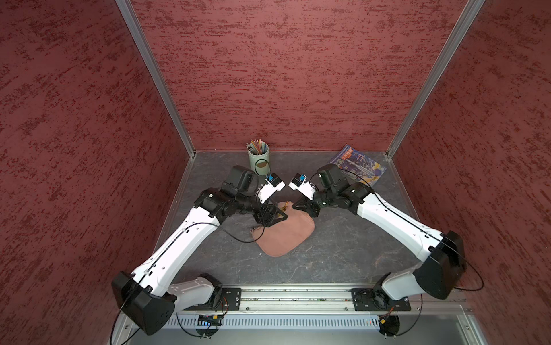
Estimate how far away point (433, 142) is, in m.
0.924
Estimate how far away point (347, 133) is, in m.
1.176
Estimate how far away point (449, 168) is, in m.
0.834
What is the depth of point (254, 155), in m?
1.015
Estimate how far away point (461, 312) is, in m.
0.739
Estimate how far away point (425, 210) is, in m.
0.979
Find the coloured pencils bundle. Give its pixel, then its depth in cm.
(255, 145), 106.5 cm
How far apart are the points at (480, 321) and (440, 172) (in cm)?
53.8
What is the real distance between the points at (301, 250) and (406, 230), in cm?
49.1
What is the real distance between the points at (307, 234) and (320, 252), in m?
0.138
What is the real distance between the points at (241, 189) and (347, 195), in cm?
28.9
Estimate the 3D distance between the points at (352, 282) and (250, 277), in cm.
39.4
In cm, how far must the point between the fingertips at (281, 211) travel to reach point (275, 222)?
6.8
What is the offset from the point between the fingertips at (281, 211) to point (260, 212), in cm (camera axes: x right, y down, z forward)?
-6.1, -1.3, -8.4
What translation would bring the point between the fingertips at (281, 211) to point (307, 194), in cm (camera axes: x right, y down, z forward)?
8.7, -5.7, -1.5
